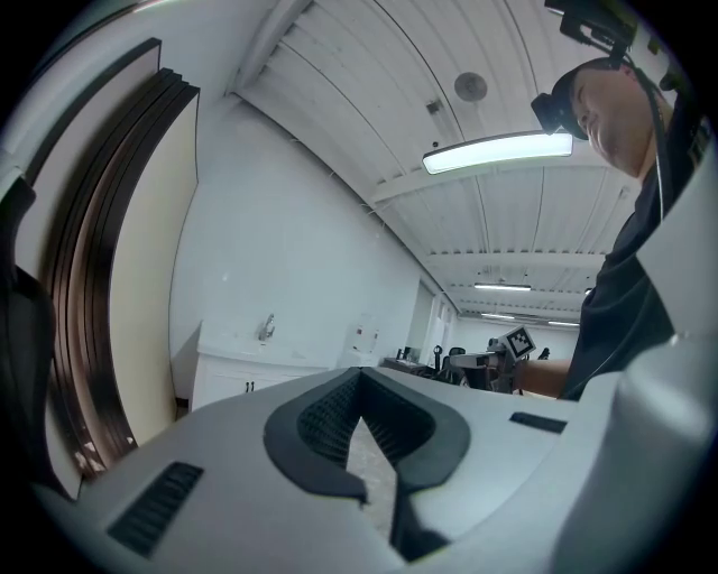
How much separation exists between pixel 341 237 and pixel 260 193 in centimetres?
104.1

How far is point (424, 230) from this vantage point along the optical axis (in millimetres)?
2764

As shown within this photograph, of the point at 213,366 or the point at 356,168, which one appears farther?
the point at 356,168

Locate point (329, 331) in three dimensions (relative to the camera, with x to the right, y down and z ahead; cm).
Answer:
(-36.5, 54.0, 197.4)

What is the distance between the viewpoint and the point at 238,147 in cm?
110.0

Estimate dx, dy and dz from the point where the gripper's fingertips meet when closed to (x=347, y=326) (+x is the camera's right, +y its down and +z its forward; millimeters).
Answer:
(-174, 481, 2080)

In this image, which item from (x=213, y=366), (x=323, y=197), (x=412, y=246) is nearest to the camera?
(x=213, y=366)

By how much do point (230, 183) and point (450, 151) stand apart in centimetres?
182.9

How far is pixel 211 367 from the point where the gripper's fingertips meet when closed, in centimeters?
116.0

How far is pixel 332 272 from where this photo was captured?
198.8 centimetres

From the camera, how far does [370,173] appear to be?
76.32 inches

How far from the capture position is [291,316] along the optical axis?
63.91 inches

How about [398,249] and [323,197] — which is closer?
[323,197]

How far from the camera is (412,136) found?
1316 mm

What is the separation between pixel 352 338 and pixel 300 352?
0.835 meters

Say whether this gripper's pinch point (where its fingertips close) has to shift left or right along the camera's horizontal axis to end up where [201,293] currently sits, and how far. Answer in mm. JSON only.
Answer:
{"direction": "left", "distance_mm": 1236}

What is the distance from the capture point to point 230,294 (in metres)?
1.210

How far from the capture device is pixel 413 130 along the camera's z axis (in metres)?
1.254

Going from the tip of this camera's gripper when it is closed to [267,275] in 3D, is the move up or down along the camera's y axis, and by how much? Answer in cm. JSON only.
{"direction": "up", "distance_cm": 15.3}

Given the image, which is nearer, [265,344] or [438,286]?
[265,344]

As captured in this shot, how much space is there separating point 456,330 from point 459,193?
5.096 m

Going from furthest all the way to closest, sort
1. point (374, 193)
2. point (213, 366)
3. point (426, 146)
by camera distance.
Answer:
point (374, 193)
point (426, 146)
point (213, 366)

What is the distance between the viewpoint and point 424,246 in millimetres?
3249

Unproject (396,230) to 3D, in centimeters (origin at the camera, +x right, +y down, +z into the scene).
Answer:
(59.5, -90.8, 266.4)

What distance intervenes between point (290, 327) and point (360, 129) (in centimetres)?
216.0

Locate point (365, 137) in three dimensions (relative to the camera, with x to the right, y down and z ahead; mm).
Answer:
(55, -1574, 1461)

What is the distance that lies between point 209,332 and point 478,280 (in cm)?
514.5
